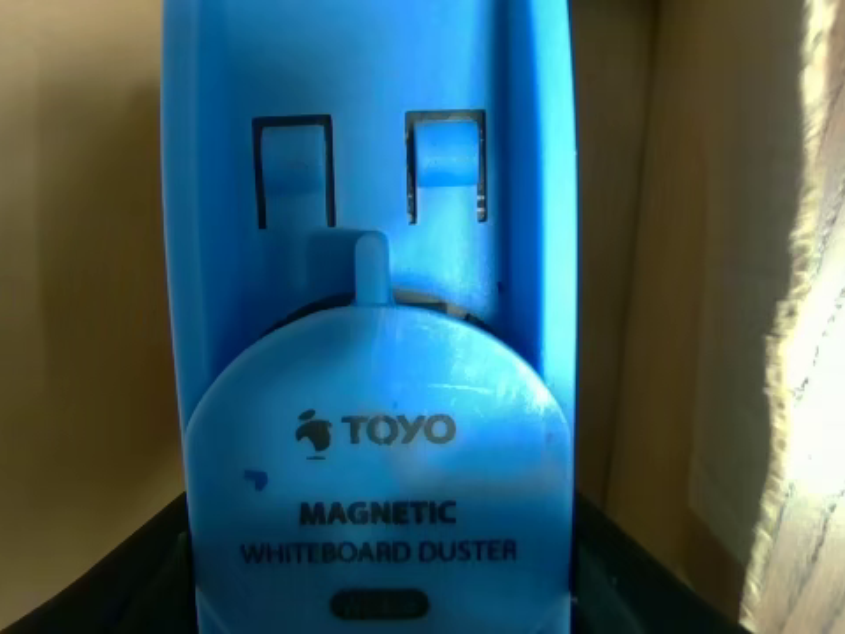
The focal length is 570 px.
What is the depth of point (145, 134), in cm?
19.1
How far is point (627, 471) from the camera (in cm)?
17.0
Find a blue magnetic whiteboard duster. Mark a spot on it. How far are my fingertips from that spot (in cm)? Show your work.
Where the fingertips would meet: pixel (369, 519), depth: about 9.5 cm
Blue magnetic whiteboard duster: pixel (374, 219), depth: about 7.8 cm
Ahead = object depth - fingertip depth = 7.8 - 9.5 = -1.7 cm
Right of the fingertips: about 0.1 cm
Down from the fingertips: about -4.7 cm
Distance = sqrt(ahead^2 + right^2 + down^2) = sqrt((-1.7)^2 + 0.1^2 + (-4.7)^2) = 5.0 cm
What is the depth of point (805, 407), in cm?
15.5
